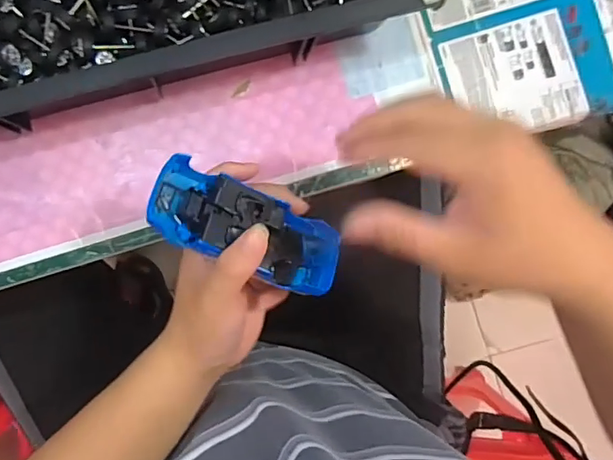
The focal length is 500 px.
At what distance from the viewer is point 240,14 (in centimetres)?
40.4

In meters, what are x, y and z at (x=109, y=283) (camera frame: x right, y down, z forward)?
(-0.251, 0.068, 0.595)

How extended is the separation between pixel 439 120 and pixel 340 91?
0.617 ft

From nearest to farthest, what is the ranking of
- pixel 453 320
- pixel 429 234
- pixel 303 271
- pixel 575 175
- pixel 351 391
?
pixel 429 234
pixel 303 271
pixel 351 391
pixel 575 175
pixel 453 320

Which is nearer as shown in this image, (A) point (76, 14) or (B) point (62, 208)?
(A) point (76, 14)

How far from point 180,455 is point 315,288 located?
0.16 m

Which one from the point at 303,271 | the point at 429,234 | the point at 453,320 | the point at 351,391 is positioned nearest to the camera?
the point at 429,234

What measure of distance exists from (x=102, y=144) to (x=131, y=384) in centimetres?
21.6

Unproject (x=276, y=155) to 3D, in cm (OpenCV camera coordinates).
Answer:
(-3.0, -6.7, 44.9)

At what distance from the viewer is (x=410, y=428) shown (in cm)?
36.9

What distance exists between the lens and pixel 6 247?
1.336ft

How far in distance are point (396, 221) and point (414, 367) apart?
333 mm

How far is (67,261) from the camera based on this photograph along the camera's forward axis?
1.383 ft

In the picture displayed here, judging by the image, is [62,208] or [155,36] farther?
[62,208]

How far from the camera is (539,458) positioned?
87.0 cm

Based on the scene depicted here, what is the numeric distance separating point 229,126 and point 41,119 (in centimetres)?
17.7

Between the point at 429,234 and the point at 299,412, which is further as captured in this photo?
the point at 299,412

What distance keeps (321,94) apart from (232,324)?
0.23 meters

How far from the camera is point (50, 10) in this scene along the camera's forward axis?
354mm

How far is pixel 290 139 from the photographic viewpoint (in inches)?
17.80

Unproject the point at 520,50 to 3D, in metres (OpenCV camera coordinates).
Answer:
(0.185, -0.161, 0.487)

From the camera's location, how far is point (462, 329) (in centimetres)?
126.5

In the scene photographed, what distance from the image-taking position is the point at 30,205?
0.41 metres
